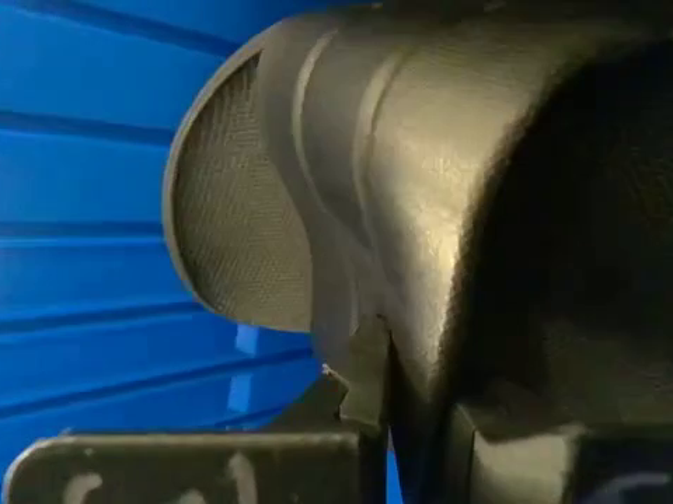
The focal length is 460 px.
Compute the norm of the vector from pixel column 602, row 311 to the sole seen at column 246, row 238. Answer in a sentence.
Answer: I get 4.0 inches.
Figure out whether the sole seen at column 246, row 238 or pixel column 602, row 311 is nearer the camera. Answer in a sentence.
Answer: It's pixel column 602, row 311.
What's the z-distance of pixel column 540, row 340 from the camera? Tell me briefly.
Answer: About 4.2 inches.
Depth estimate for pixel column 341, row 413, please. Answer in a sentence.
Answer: The depth is 2.4 inches.
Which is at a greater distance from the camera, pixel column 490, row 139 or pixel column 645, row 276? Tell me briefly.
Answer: Pixel column 645, row 276.
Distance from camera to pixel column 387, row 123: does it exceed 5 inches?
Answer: No
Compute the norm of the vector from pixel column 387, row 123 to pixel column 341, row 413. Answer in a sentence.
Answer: They're about 2.0 inches apart.
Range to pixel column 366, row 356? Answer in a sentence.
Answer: That's 3.2 inches.
